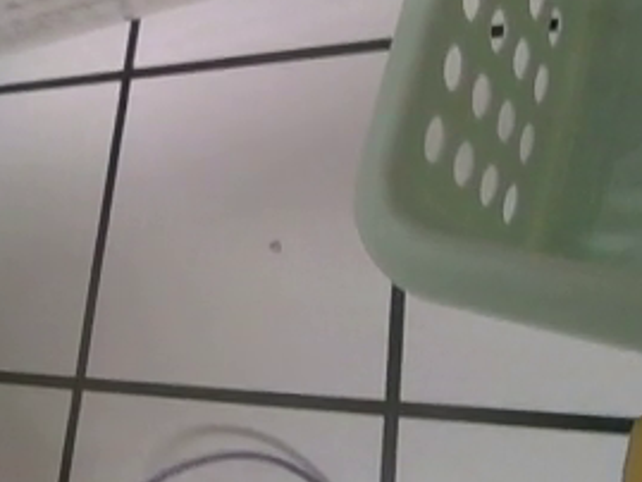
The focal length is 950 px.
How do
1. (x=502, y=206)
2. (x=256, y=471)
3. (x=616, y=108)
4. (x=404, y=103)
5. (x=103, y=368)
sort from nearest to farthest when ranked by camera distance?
(x=404, y=103) → (x=502, y=206) → (x=616, y=108) → (x=256, y=471) → (x=103, y=368)

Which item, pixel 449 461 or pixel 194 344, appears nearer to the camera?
pixel 449 461

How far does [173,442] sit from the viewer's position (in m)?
0.267

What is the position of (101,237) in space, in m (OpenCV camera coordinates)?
(-0.069, -0.001, 0.295)

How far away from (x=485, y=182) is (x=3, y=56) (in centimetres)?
20.5

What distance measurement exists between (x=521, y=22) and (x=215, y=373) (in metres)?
0.127

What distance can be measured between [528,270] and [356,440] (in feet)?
0.350

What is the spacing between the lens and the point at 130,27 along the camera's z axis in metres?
0.310

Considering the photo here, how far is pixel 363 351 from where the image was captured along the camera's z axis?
0.816 feet

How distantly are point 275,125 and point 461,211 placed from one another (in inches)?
3.86

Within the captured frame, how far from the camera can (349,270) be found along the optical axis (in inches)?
10.07

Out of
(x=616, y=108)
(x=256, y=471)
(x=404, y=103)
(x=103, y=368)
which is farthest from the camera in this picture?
(x=103, y=368)

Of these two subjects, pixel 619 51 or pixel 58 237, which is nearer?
pixel 619 51

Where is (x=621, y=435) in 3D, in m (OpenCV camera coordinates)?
(0.066, 0.042, 0.219)

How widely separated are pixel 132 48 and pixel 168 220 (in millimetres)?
64

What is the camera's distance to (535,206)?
0.228 meters

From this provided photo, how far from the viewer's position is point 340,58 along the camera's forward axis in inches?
10.70

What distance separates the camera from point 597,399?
22.2cm

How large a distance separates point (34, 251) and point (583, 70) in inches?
7.05

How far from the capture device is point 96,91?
0.309 metres

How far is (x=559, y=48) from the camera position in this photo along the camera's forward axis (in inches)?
8.94

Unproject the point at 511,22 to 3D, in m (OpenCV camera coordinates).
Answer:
(0.040, -0.047, 0.199)

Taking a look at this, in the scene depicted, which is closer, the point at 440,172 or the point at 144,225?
the point at 440,172
